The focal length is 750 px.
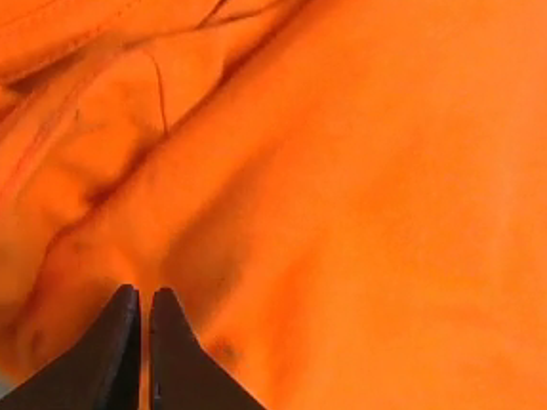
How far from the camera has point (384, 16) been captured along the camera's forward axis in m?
0.165

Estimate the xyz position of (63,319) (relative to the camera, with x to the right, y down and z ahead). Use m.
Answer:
(-0.042, 0.023, 0.146)

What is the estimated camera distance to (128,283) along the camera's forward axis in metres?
0.146

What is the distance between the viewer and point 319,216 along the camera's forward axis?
0.166 meters

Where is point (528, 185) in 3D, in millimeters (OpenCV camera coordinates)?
(72, -5, 224)

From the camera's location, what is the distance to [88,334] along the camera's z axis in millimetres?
112

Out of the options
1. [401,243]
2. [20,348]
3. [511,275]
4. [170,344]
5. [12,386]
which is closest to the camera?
[170,344]

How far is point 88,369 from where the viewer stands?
97mm

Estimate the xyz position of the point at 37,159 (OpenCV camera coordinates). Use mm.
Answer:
(-42, -8, 129)

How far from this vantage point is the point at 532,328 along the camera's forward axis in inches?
9.44

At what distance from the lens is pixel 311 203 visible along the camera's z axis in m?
0.163

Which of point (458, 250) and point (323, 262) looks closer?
point (323, 262)

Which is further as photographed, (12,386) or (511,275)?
(511,275)

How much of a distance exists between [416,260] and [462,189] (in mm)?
21

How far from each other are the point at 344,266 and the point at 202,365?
0.080m

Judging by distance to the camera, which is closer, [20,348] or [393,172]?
[20,348]

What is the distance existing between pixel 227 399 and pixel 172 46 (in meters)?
0.084

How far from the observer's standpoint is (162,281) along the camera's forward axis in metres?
0.157

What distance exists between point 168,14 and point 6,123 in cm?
4.5

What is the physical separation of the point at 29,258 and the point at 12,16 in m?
0.047

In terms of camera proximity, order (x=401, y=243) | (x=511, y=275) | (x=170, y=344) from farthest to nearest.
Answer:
(x=511, y=275)
(x=401, y=243)
(x=170, y=344)

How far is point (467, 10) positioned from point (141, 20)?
0.076 metres

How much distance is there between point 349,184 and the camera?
169 mm
